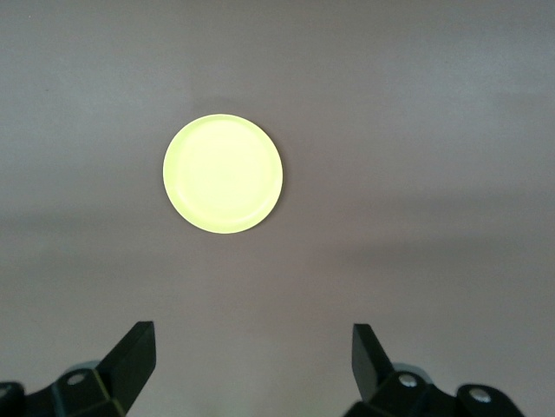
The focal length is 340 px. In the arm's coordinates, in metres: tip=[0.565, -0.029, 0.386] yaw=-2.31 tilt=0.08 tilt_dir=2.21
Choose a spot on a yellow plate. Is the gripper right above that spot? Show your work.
Yellow plate: at (222, 162)
Going straight down, the gripper lands at: (273, 202)
Gap right in the image ~ -0.080 m
Gap up in the image ~ 0.062 m
Image right, in the arm's axes = (cos(yaw), sin(yaw)) = (cos(-2.31), sin(-2.31)) = (-0.674, -0.739)
Image up, in the arm's axes = (-sin(yaw), cos(yaw)) = (0.739, -0.674)
Move = gap right * image right + gap up * image up = -0.080 * (-0.674, -0.739) + 0.062 * (0.739, -0.674) = (0.100, 0.017) m
Target = tip + move = (0.565, -0.029) + (0.100, 0.017) = (0.665, -0.012) m
Length of the move = sqrt(0.100**2 + 0.017**2) = 0.101 m
Lined up (within 0.02 m)? 0.101 >= 0.02, so no
